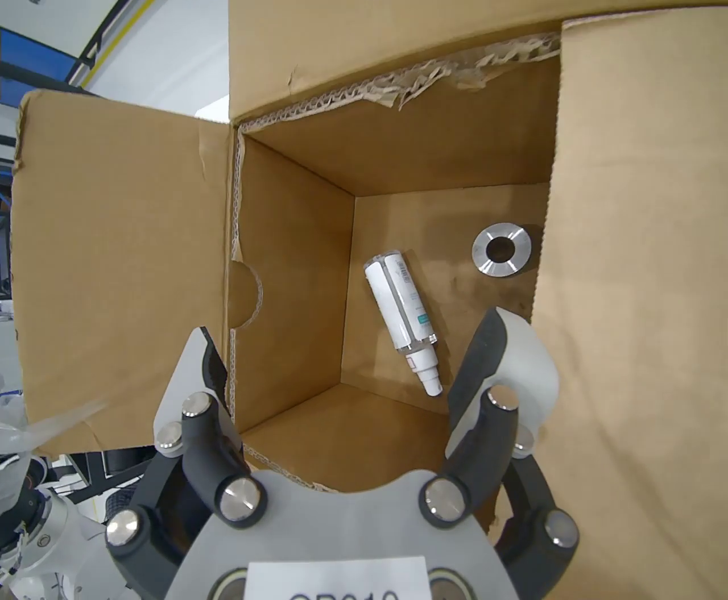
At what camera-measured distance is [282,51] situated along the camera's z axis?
0.163m

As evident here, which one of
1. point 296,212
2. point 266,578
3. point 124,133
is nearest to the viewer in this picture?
point 266,578

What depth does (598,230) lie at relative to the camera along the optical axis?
92 millimetres

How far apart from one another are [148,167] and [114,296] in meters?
0.090

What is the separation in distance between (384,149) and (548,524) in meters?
0.220

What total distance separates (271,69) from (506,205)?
211mm

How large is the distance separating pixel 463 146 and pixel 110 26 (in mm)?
3513

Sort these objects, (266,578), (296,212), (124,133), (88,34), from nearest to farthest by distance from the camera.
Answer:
(266,578) → (124,133) → (296,212) → (88,34)

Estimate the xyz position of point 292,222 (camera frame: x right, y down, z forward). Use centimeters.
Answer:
(-5.0, -7.4, 24.8)

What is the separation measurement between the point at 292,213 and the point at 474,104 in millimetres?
161

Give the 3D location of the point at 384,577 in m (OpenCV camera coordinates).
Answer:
(0.009, 0.059, 0.060)

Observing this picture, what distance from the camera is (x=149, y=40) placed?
1780 mm

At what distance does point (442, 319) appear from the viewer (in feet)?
0.883

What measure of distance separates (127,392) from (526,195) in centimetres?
35.1

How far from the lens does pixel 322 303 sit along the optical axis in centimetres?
29.5

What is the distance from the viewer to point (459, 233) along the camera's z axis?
25.8 cm

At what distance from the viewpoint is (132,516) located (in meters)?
0.069

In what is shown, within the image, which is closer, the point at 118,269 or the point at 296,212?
the point at 118,269

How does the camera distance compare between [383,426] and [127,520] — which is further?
[383,426]

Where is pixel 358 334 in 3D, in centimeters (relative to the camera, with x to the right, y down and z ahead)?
(1.1, 3.6, 32.3)

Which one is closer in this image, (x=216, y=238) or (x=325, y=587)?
(x=325, y=587)

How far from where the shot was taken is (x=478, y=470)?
6.8 cm

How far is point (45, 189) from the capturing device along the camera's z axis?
156 millimetres
